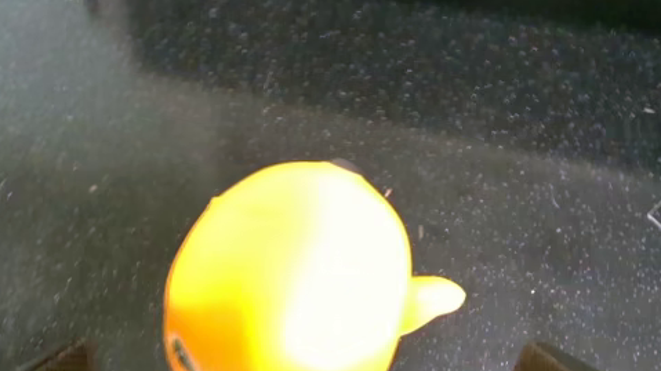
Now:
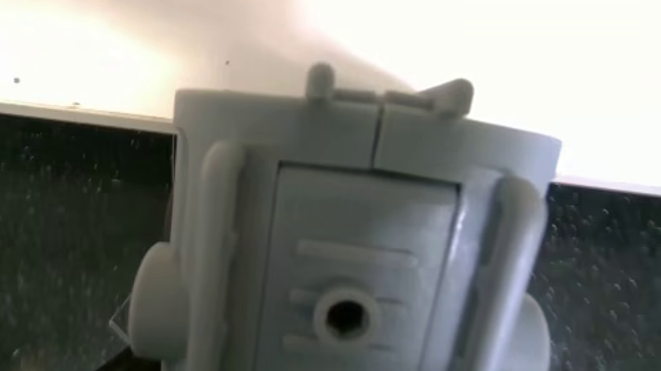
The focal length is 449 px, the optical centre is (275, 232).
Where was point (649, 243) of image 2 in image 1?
out of view
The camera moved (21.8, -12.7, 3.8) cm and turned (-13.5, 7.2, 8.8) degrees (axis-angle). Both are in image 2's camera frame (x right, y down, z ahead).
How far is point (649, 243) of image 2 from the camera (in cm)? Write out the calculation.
Match in image 1: out of view, so can't triangulate
Depth by eye ≈ 17.6 cm
